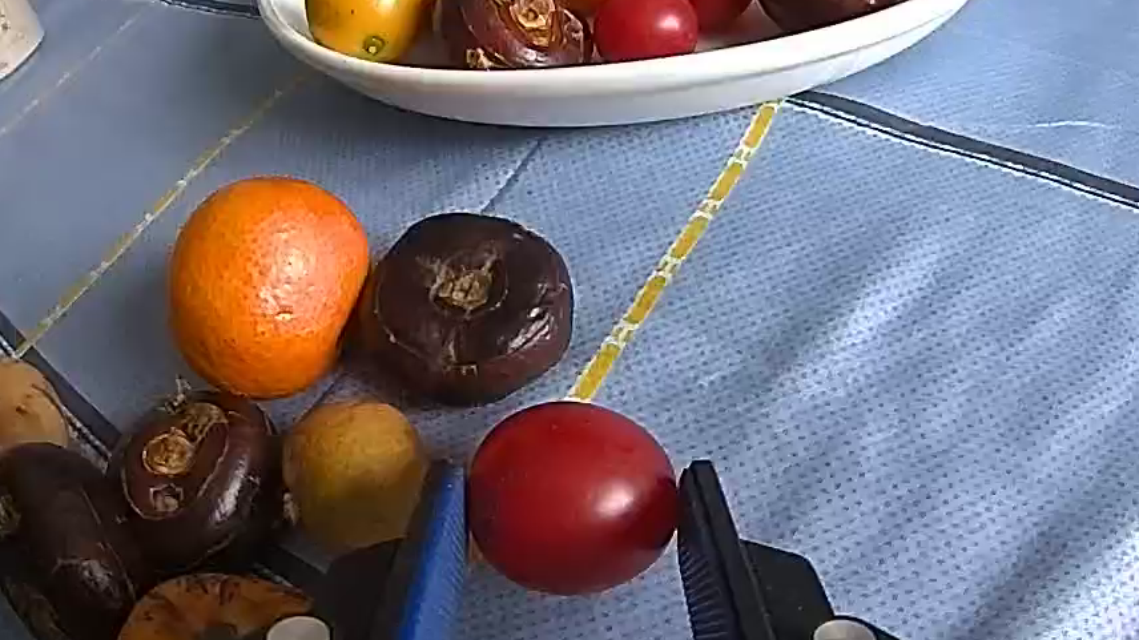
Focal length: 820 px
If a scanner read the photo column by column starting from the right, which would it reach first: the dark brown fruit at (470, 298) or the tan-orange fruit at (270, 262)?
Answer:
the dark brown fruit
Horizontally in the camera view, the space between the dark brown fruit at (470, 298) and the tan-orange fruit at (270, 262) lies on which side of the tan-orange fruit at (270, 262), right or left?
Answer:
right
